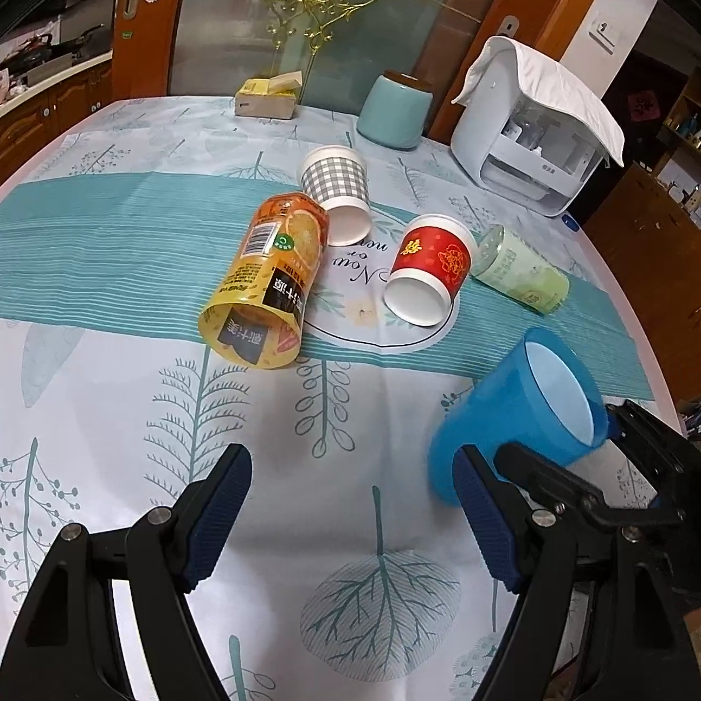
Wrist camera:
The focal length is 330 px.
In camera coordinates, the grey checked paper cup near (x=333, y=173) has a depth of 0.263 m.
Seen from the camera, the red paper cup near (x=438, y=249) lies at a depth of 0.240 m.
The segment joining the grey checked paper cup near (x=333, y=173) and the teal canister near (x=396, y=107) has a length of 0.304 m.
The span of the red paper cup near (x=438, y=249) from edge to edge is 0.056 m.
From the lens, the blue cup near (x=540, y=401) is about 0.120 m away.
